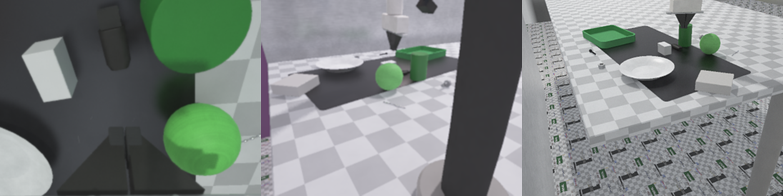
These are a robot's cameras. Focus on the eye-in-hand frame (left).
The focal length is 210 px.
[request] The spot at pixel x=251, y=110 nearer to the lens than the cylinder @ x=195, y=18?
[reply] No
[request] Is distance camera to the block @ x=51, y=69 smaller than 0.1 m?
[reply] No
[request] What's the depth of the ball @ x=202, y=139 in this frame? Tell me briefly.
[reply] Somewhere near 0.170 m.
[request] Range to the spot at pixel x=154, y=31? Tell me briefly.
[reply] 0.106 m, roughly.
[request] Which would the camera see as farther away: the spot at pixel x=3, y=123 or the spot at pixel x=156, y=41? Answer in a sentence.
[reply] The spot at pixel x=3, y=123 is the more distant one.
[request] Which is at a greater distance from the camera, the spot at pixel x=19, y=180 or the spot at pixel x=94, y=72? Tell me briefly.
[reply] Probably the spot at pixel x=19, y=180.
[request] So how far is the spot at pixel x=154, y=31 from the block @ x=51, y=69? Tell me briefly.
[reply] Just about 0.092 m.
